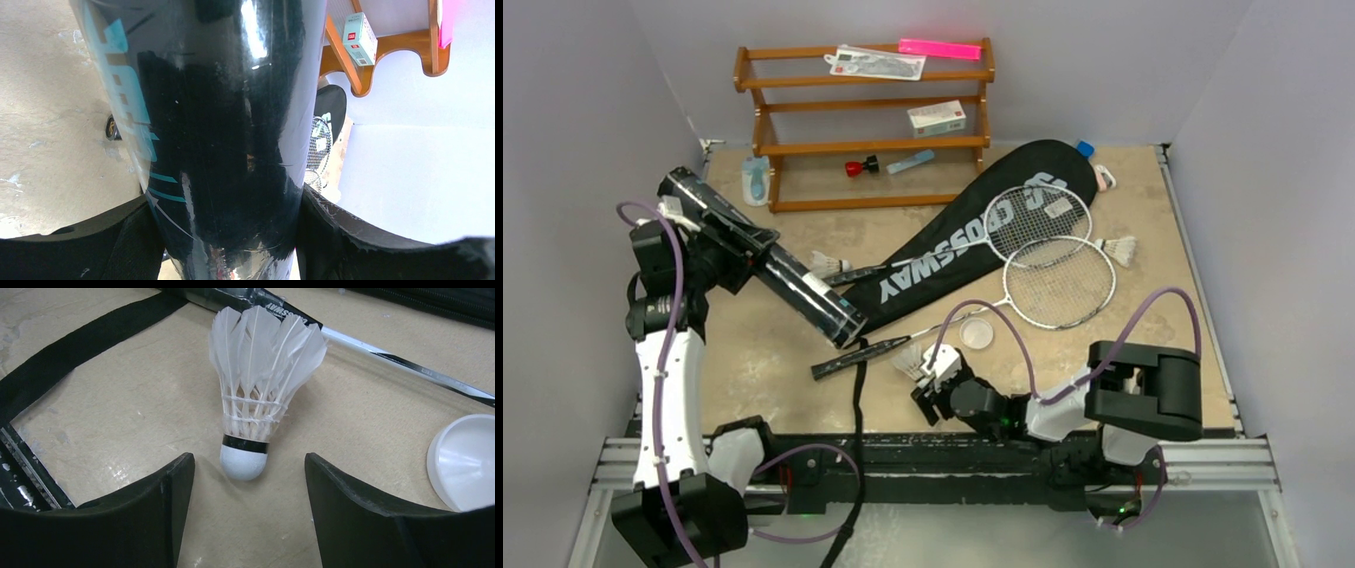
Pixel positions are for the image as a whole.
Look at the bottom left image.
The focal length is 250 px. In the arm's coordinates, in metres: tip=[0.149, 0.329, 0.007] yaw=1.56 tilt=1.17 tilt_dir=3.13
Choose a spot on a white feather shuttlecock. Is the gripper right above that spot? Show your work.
White feather shuttlecock: at (256, 387)
Going straight down, the gripper lands at: (249, 458)
Gap right in the image ≈ 0.004 m
Gap up in the image ≈ 0.027 m
Image right, in the arm's axes = (cos(yaw), sin(yaw)) = (cos(1.56), sin(1.56)) = (0.011, 1.000)
Image up, in the arm's axes = (-sin(yaw), cos(yaw)) = (-1.000, 0.011)
Move = gap right * image right + gap up * image up = 0.004 * (0.011, 1.000) + 0.027 * (-1.000, 0.011) = (-0.027, 0.004) m
Target = tip + move = (0.149, 0.329) + (-0.027, 0.004) = (0.122, 0.333) m
Length of the move = sqrt((-0.027)^2 + 0.004^2) = 0.027 m
Lined up (within 0.02 m)? 0.027 >= 0.02, so no
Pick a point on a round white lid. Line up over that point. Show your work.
Round white lid: at (464, 463)
Going straight down, the gripper lands at: (249, 458)
Gap right in the image ≈ 0.132 m
Gap up in the image ≈ -0.003 m
Image right, in the arm's axes = (cos(yaw), sin(yaw)) = (cos(1.56), sin(1.56)) = (0.011, 1.000)
Image up, in the arm's axes = (-sin(yaw), cos(yaw)) = (-1.000, 0.011)
Move = gap right * image right + gap up * image up = 0.132 * (0.011, 1.000) + (-0.003) * (-1.000, 0.011) = (0.004, 0.132) m
Target = tip + move = (0.149, 0.329) + (0.004, 0.132) = (0.153, 0.461) m
Length of the move = sqrt(0.004^2 + 0.132^2) = 0.132 m
Lined up to begin with (within 0.02 m)? 0.132 >= 0.02, so no
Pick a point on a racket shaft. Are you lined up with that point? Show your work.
Racket shaft: at (373, 349)
Going straight down, the gripper lands at: (249, 458)
Gap right in the image ≈ 0.078 m
Gap up in the image ≈ 0.067 m
Image right, in the arm's axes = (cos(yaw), sin(yaw)) = (cos(1.56), sin(1.56)) = (0.011, 1.000)
Image up, in the arm's axes = (-sin(yaw), cos(yaw)) = (-1.000, 0.011)
Move = gap right * image right + gap up * image up = 0.078 * (0.011, 1.000) + 0.067 * (-1.000, 0.011) = (-0.066, 0.079) m
Target = tip + move = (0.149, 0.329) + (-0.066, 0.079) = (0.083, 0.408) m
Length of the move = sqrt((-0.066)^2 + 0.079^2) = 0.103 m
Lined up (within 0.02 m)? 0.103 >= 0.02, so no
